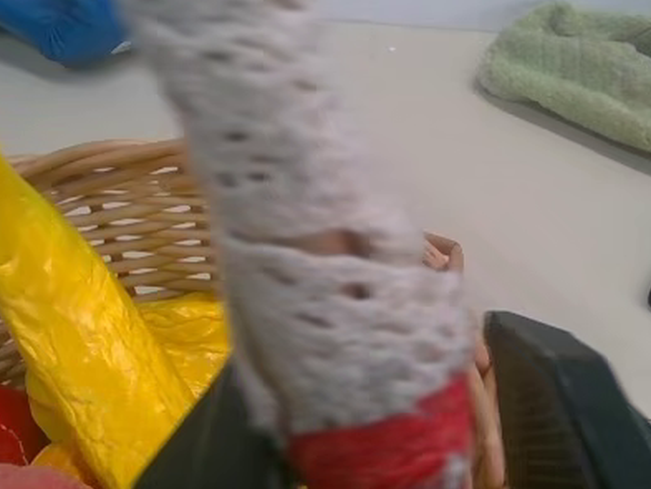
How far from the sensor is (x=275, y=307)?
0.204ft

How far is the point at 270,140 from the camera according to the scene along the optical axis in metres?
0.061

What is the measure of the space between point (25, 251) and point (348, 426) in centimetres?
13.4

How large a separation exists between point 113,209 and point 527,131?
27.1 centimetres

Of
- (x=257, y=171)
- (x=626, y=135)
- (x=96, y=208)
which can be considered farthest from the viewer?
(x=626, y=135)

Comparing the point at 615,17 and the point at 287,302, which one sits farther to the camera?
the point at 615,17

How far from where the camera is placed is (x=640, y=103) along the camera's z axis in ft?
1.262

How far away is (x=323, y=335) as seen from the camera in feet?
0.204

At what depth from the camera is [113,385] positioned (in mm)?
176

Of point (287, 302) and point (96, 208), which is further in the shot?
point (96, 208)

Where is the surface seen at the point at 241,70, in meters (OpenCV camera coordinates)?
(-0.008, -0.016, 0.061)

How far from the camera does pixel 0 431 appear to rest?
18.5 centimetres

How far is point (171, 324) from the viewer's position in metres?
0.246

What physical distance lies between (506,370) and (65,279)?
0.130 meters

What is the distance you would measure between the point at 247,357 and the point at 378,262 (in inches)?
0.61

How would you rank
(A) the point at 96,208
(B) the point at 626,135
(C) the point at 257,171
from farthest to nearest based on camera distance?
(B) the point at 626,135, (A) the point at 96,208, (C) the point at 257,171

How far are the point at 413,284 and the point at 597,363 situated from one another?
0.025 meters

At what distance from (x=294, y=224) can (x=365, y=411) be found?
2.0 cm

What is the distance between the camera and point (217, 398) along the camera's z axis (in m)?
0.067

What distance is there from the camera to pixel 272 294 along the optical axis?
0.062 metres

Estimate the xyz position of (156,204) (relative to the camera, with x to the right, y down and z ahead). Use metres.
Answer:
(-0.060, -0.014, 0.240)

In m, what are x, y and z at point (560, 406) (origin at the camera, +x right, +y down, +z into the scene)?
(0.024, 0.017, 0.066)

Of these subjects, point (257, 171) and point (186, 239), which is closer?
point (257, 171)
